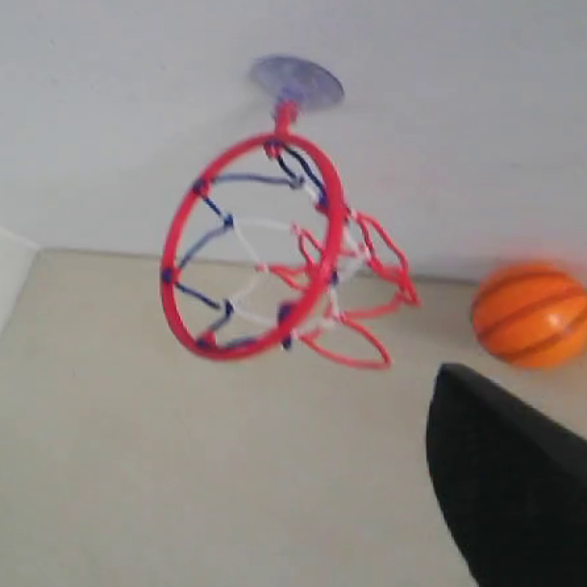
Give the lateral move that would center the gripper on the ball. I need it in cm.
17.9 cm right
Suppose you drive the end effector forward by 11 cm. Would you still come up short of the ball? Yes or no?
yes
